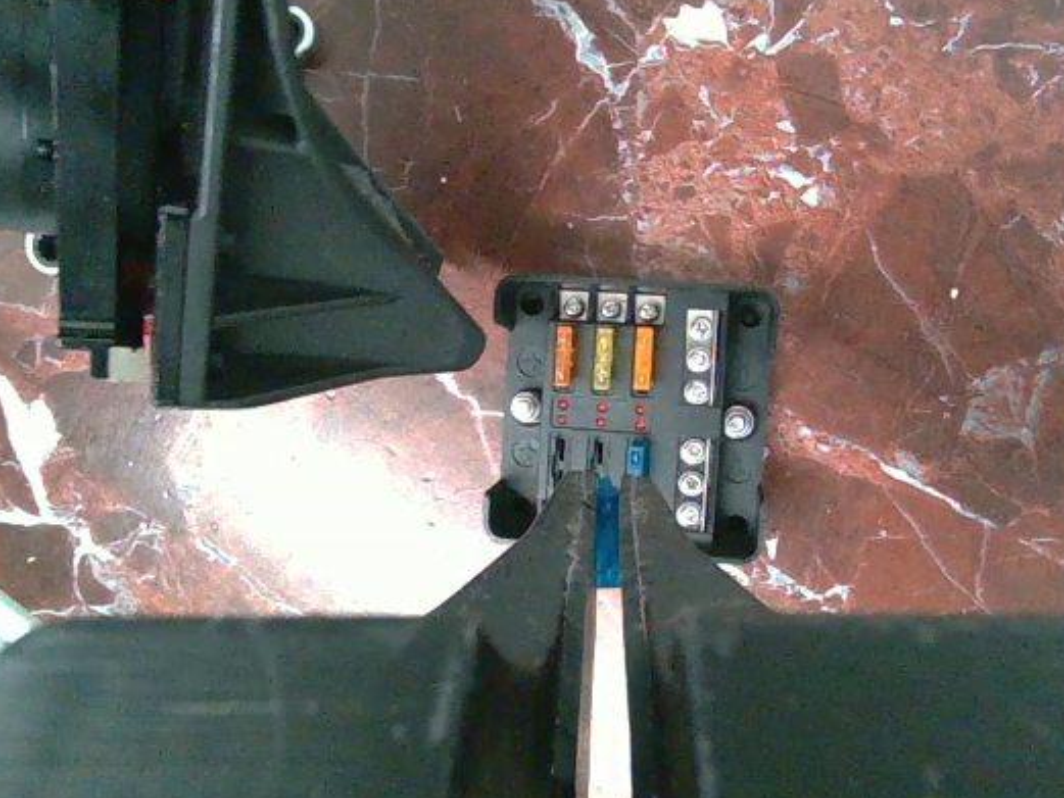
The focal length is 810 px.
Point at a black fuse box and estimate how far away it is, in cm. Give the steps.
Position in the image: (634, 376)
Endpoints: (504, 408), (767, 425)
Apparent size = sqrt((767 - 504)^2 + (425 - 408)^2) = 264 px
Physical size: about 8.4 cm
Depth = focal length * physical size / apparent size = 810 * 8.4 / 264 = 25.8 cm
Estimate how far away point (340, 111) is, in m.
0.286
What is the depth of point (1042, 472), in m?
0.263
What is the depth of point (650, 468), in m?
0.251
